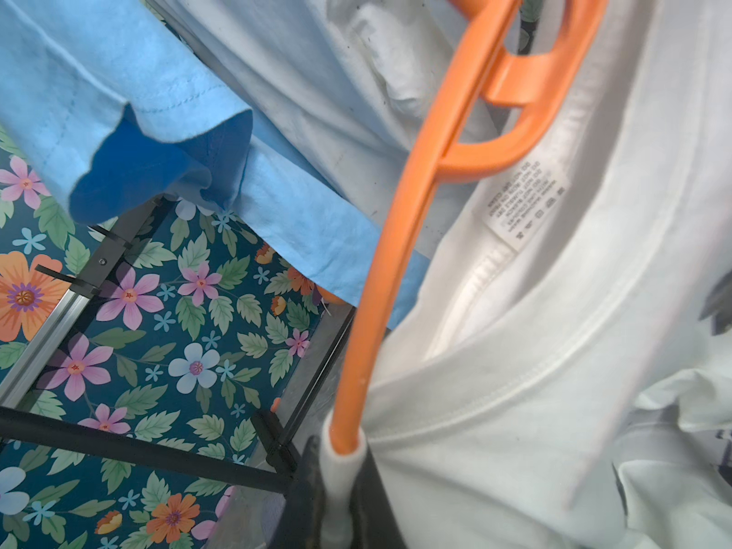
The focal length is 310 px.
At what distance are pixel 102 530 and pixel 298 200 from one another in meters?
0.647

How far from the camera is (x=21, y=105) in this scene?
10.1cm

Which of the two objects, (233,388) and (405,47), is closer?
(405,47)

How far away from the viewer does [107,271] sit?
419 mm

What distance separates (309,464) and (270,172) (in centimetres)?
17.9

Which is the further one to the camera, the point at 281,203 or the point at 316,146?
the point at 316,146

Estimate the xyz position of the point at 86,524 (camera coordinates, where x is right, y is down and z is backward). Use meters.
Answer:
(-0.454, 0.379, -0.457)

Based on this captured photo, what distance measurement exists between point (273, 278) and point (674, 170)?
60.2cm

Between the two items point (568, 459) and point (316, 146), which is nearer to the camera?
point (568, 459)

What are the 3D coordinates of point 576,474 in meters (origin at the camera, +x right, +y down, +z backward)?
(0.061, 0.055, -0.095)

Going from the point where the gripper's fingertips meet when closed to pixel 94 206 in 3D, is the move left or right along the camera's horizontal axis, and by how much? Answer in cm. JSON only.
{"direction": "left", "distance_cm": 10.4}

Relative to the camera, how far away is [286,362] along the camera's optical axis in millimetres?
653

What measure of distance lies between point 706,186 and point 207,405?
66.4cm

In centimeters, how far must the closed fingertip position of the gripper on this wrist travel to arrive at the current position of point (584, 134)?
11.6

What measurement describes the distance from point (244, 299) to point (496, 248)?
559mm

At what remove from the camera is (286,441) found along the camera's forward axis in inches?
20.67

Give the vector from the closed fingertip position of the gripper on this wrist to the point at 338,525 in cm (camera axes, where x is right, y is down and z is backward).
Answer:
(0.2, -0.2, 3.1)

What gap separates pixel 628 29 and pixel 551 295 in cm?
6.9

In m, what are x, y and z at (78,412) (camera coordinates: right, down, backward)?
(-0.447, 0.201, -0.438)

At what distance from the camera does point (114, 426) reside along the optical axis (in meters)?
0.468

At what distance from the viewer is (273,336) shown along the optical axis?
630mm

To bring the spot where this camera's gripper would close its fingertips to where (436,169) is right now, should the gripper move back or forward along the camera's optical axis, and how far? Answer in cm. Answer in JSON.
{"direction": "back", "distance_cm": 2.7}

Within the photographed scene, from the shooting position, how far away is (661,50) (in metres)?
0.085

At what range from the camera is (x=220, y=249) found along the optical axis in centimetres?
54.6

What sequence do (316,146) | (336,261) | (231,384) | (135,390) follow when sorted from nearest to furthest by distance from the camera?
(336,261)
(316,146)
(135,390)
(231,384)

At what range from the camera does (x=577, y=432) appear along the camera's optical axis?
9.2 centimetres

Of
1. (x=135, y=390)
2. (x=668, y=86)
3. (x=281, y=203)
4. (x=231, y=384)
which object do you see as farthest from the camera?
(x=231, y=384)
